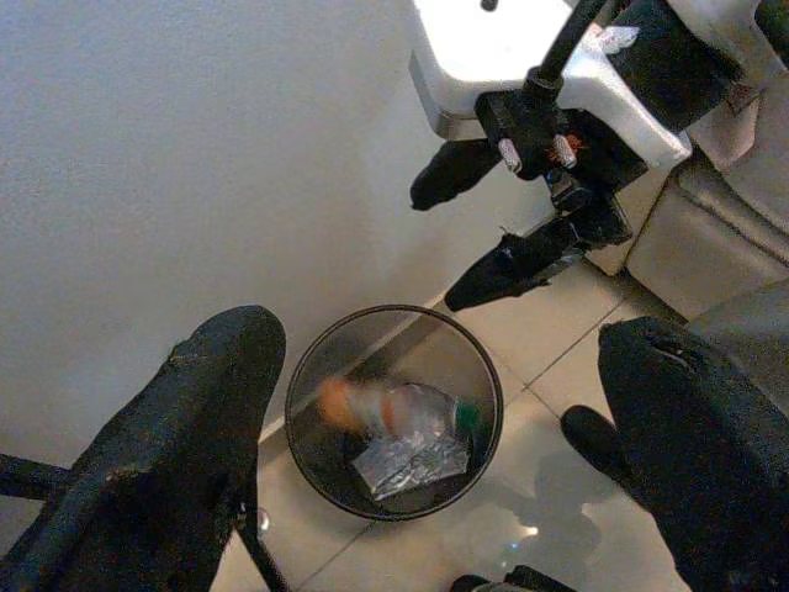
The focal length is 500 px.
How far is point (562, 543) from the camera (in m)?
0.71
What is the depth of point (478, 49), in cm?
14.2
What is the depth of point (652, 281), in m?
0.83
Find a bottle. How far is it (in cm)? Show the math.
Location: (412, 410)
Edges: (395, 437), (399, 387)
Size in the image = sqrt((399 - 395)^2 + (437 - 387)^2) = 50 px
Physical size ≈ 7.5 cm
Distance = focal length * physical size / size in the image = 500 * 7.5 / 50 = 75.0 cm
